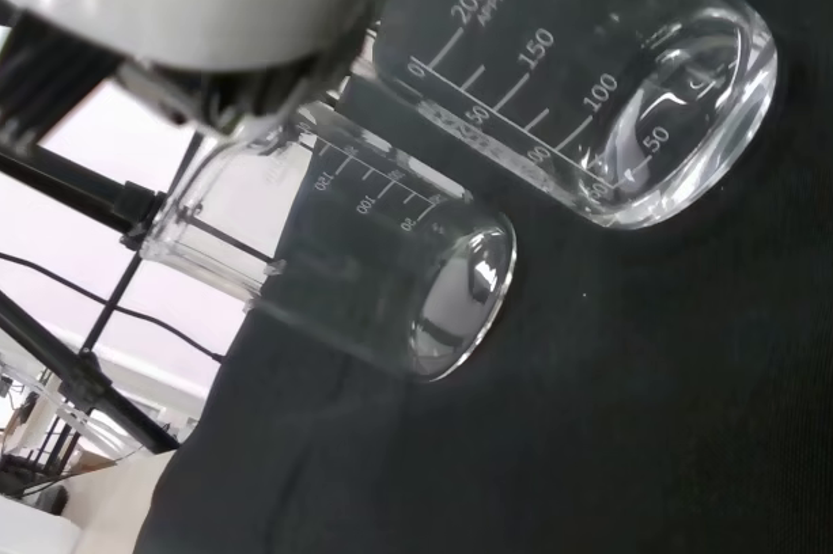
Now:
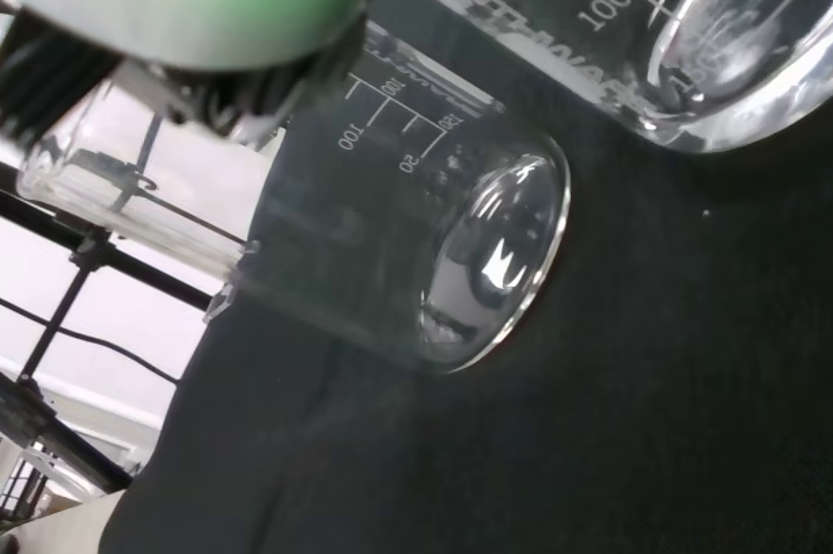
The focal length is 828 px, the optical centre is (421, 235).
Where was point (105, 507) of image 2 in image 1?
[157, 464]
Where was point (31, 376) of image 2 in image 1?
[91, 350]
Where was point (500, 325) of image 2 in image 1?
[465, 348]
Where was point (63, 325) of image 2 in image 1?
[119, 304]
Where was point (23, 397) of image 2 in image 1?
[84, 368]
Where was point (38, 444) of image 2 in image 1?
[95, 410]
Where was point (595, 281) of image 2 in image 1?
[521, 329]
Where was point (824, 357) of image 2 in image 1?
[622, 398]
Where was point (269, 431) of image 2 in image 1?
[297, 412]
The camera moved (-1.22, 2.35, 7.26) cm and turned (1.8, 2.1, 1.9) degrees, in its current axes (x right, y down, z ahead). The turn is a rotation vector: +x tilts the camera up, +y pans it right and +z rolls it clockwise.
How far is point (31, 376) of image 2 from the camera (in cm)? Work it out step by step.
In image 1: (91, 350)
Lens distortion: small
Without the rotation = (91, 350) rotated by (-1.8, -2.1, -1.9) degrees = (58, 390)
Shift in x = 58 - 31 = 27 px
Pixels from centre = 58 - 421 = -363 px
Depth = (focal length * move right - pixels from centre * move ahead) / shift = (828 * (-1.22) - (-363) * 7.26) / 27 = (-1010.16 - (-2635.38)) / 27 = 1625.22 / 27 = 60.2 cm
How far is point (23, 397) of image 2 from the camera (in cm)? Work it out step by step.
In image 1: (84, 368)
Lens distortion: small
Without the rotation = (84, 368) rotated by (-1.8, -2.1, -1.9) degrees = (51, 409)
Shift in x = 51 - 23 = 28 px
Pixels from centre = 51 - 421 = -370 px
Depth = (focal length * move right - pixels from centre * move ahead) / shift = (828 * (-1.22) - (-370) * 7.26) / 28 = (-1010.16 - (-2686.2)) / 28 = 1676.04 / 28 = 59.9 cm
